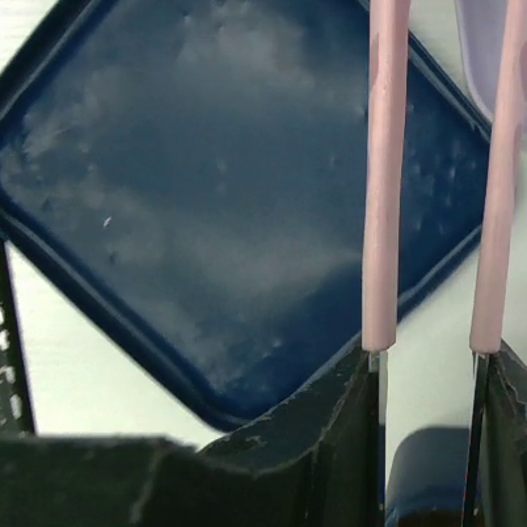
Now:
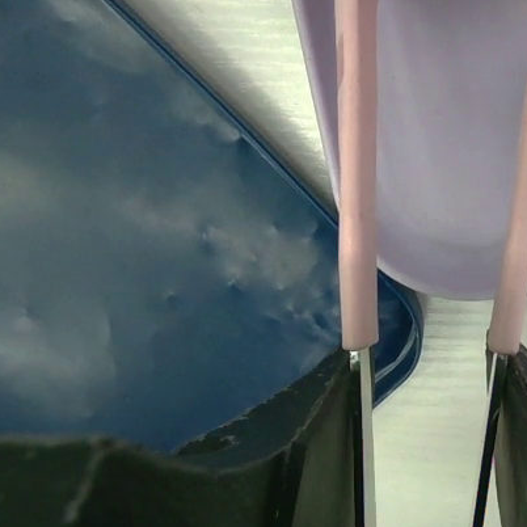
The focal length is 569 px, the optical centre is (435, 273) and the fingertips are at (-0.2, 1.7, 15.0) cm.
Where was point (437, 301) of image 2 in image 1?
[524, 158]
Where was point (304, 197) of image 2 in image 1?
[436, 82]
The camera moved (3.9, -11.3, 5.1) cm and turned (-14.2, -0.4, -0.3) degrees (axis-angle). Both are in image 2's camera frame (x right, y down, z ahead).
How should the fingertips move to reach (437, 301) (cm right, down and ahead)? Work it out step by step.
Same point in image 1: (524, 158)
Lens distortion: small
Corrected for the turn = (524, 158) rotated by (14.2, 0.4, 0.3) degrees = (537, 0)
Parallax in y = 0 - 301 = -301 px
Pixels from centre = 0 - 273 = -273 px
Depth = (focal length * move down - pixels from centre * move ahead) / parallax = (569 * (-11.3) - (-273) * 5.1) / (-301) = (-6429.7 - (-1392.3)) / (-301) = -5037.4 / (-301) = 16.7 cm
Right of the camera = (x - centre x) * depth / focal length = (437 - 435) * 16.7 / 569 = 0.1 cm
Down from the camera = (y - centre y) * depth / focal length = (301 - 273) * 16.7 / 569 = 0.8 cm
Offset = (right, down, depth) - fingertips = (0.1, 0.8, 16.7) - (-0.2, 1.7, 15.0) = (0.3, -0.9, 1.7) cm
Between the fingers? no
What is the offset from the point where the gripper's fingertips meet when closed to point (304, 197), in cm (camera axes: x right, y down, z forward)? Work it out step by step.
Same point in image 1: (436, 82)
Lens distortion: small
Corrected for the turn = (436, 82) rotated by (14.2, 0.4, 0.3) degrees = (442, -93)
Parallax in y = -93 - 197 = -290 px
Pixels from centre = -93 - 273 = -366 px
Depth = (focal length * move down - pixels from centre * move ahead) / parallax = (569 * (-11.3) - (-366) * 5.1) / (-290) = (-6429.7 - (-1866.6)) / (-290) = -4563.1 / (-290) = 15.7 cm
Right of the camera = (x - centre x) * depth / focal length = (304 - 435) * 15.7 / 569 = -3.6 cm
Down from the camera = (y - centre y) * depth / focal length = (197 - 273) * 15.7 / 569 = -2.1 cm
Offset = (right, down, depth) - fingertips = (-3.6, -2.1, 15.7) - (-0.2, 1.7, 15.0) = (-3.4, -3.8, 0.7) cm
Between the fingers? no
